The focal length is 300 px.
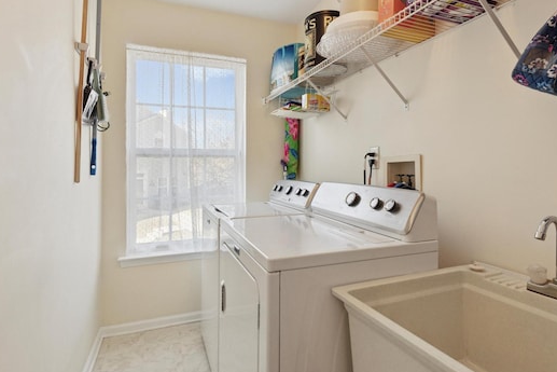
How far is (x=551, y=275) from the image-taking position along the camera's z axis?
3.35 feet

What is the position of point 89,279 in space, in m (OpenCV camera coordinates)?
(-1.23, 0.61, 1.99)

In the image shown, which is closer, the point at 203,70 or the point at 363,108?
the point at 363,108

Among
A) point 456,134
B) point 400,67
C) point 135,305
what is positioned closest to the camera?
point 456,134

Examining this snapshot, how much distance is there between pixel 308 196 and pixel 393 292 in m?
0.86

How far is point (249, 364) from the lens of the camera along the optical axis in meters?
1.10

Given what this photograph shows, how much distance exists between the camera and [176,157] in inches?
97.9

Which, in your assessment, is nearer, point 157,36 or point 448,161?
point 448,161

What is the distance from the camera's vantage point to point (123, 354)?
6.98 feet

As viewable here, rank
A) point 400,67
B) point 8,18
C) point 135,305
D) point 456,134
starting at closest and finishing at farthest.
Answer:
point 8,18
point 456,134
point 400,67
point 135,305

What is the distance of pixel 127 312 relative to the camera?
7.90ft

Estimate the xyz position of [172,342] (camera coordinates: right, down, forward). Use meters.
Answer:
(-0.78, 1.15, 2.27)

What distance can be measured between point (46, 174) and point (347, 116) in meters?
1.70

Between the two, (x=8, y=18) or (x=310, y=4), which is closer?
(x=8, y=18)

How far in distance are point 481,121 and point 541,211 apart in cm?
40

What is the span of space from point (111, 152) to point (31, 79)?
141 cm

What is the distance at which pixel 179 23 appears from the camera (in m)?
2.51

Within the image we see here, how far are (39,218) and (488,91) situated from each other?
5.88 feet

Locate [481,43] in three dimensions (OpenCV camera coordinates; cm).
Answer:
(81, -57, 120)

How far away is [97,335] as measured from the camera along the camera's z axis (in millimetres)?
2226

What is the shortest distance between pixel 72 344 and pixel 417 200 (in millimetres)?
1823

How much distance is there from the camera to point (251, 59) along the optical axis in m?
2.72

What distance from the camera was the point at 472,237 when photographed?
127cm
